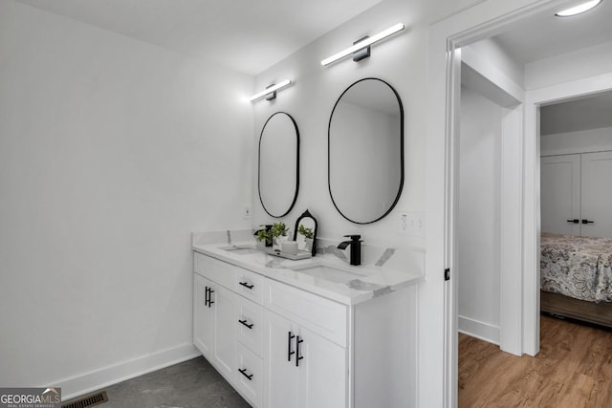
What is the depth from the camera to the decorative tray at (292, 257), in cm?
206.1
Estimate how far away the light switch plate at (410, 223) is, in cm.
165.9
